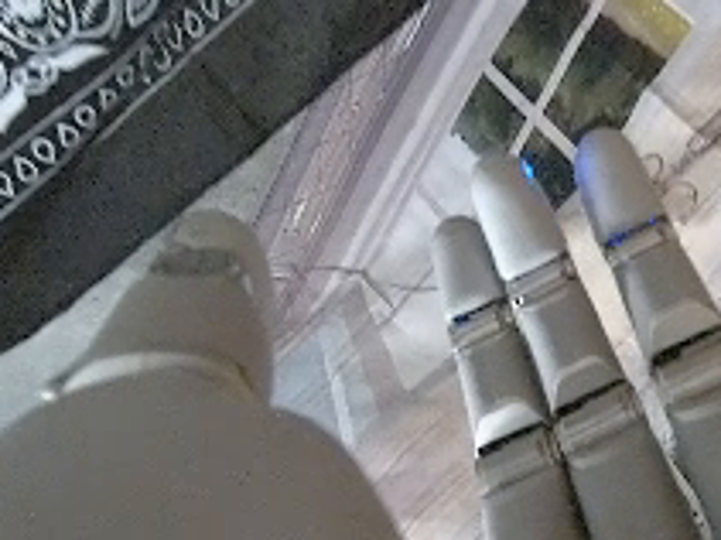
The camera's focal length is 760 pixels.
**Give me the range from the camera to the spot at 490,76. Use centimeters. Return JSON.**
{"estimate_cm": 70.9}

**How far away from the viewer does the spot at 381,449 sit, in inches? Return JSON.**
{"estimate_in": 25.5}

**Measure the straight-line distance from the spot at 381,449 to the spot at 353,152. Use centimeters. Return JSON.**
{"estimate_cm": 31.5}

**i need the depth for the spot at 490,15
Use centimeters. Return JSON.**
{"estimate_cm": 72.3}

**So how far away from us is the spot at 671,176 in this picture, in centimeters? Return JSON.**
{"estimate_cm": 52.2}

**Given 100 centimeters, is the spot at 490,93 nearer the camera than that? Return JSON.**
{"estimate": true}

